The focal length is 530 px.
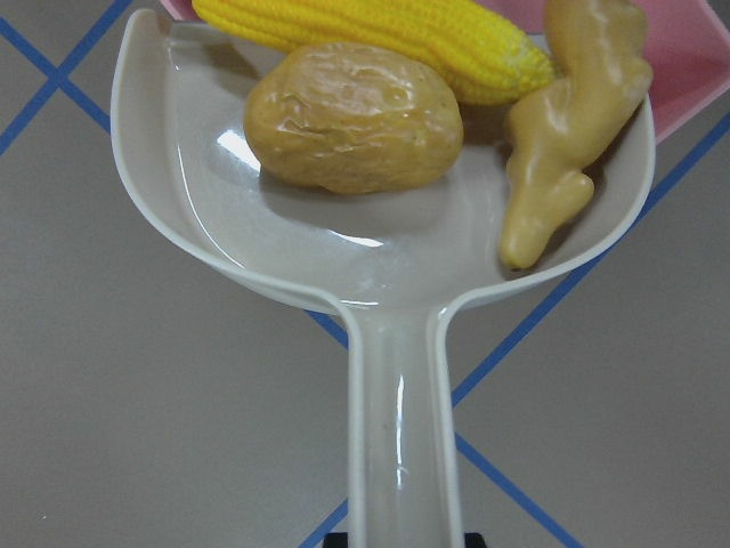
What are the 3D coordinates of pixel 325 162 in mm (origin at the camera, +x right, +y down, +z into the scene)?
(-16, -46, 212)

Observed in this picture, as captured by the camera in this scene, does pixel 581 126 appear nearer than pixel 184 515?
Yes

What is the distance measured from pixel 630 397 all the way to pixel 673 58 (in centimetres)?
25.3

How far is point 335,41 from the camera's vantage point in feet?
0.702

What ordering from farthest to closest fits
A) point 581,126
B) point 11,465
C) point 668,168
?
1. point 11,465
2. point 668,168
3. point 581,126

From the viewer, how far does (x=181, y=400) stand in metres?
0.429

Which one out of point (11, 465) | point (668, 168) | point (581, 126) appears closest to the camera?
point (581, 126)

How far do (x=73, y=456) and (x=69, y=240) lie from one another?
177 millimetres

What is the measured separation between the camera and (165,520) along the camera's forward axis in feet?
1.450

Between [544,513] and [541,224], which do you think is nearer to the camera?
[541,224]

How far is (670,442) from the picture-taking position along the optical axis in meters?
0.431

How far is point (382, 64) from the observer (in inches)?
8.15

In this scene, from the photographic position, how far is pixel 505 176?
236 millimetres

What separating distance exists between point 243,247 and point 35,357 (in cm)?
30.3

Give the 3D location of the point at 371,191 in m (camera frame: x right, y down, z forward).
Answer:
(0.002, -0.037, 0.227)

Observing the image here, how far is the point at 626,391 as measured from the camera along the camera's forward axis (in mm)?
426

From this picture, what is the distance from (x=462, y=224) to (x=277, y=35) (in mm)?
112

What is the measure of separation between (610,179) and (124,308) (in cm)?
35.9

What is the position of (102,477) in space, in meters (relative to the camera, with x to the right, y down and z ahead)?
(-0.218, 0.166, 0.437)

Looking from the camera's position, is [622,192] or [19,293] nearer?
[622,192]

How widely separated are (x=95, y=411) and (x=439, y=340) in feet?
1.227

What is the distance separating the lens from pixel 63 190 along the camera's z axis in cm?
40.8

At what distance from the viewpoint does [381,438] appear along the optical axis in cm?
15.3
